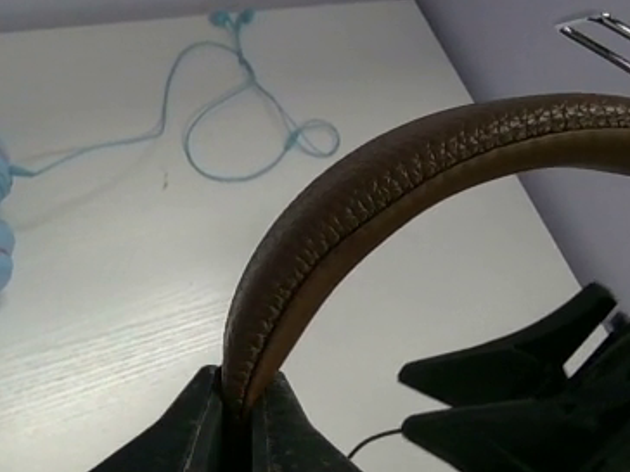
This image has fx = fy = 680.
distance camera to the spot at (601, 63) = 78 centimeters
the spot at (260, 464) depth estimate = 9 centimeters
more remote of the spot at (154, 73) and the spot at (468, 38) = The spot at (468, 38)
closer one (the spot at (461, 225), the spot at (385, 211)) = The spot at (385, 211)
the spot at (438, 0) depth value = 94 centimeters
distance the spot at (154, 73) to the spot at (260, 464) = 66 centimeters
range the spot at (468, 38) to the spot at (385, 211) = 86 centimeters
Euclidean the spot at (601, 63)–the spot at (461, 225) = 23 centimeters
